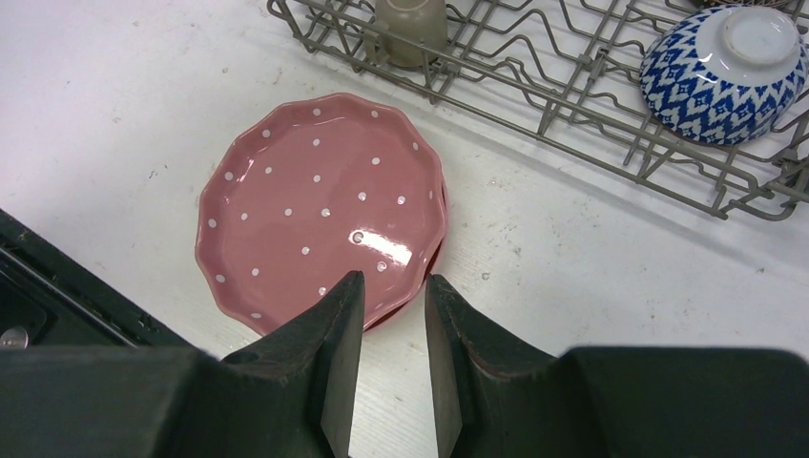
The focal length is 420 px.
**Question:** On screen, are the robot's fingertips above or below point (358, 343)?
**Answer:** above

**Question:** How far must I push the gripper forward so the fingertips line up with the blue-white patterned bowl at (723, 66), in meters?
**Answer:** 0.200

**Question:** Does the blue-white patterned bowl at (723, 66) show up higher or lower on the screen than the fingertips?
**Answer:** higher

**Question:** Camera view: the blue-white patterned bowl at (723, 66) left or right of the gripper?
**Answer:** right

